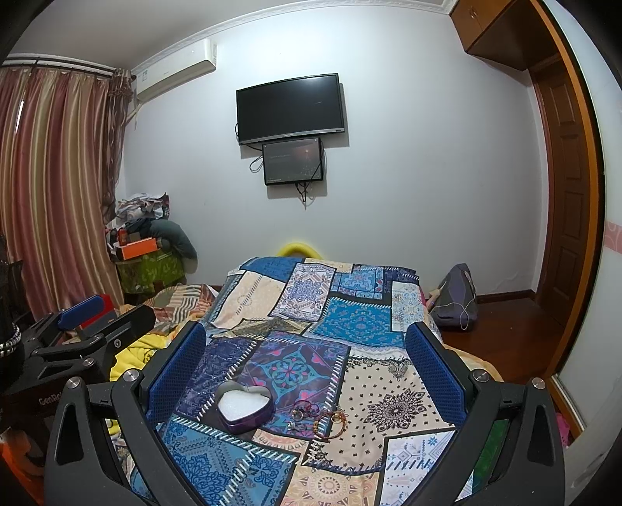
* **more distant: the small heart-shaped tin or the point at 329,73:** the point at 329,73
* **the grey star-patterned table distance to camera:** no grey star-patterned table visible
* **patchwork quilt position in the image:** 362,323
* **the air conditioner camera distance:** 1.4m
